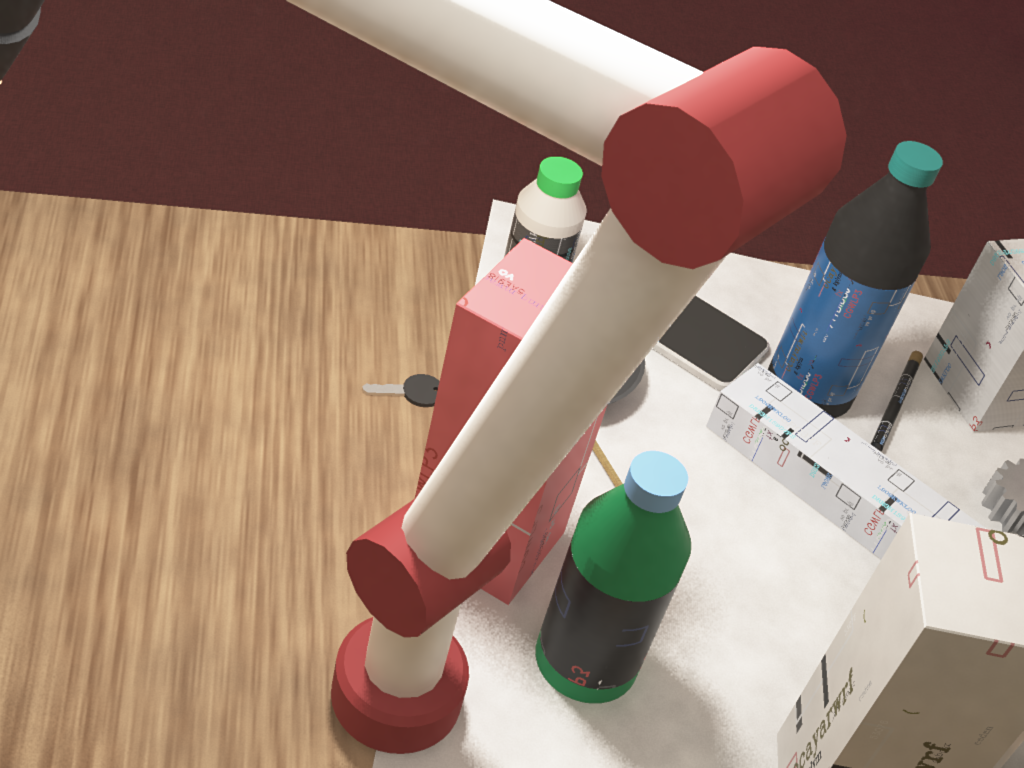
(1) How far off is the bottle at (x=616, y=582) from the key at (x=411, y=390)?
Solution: 27 cm.
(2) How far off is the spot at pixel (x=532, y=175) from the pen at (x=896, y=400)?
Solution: 159 cm.
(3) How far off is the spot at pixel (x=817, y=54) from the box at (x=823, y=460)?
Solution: 228 cm.
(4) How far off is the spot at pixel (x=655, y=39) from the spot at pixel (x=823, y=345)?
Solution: 210 cm.
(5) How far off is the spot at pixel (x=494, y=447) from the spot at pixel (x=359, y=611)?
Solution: 27 cm.
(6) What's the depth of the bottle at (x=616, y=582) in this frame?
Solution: 73 cm.
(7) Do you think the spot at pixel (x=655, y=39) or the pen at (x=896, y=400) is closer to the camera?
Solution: The pen at (x=896, y=400).
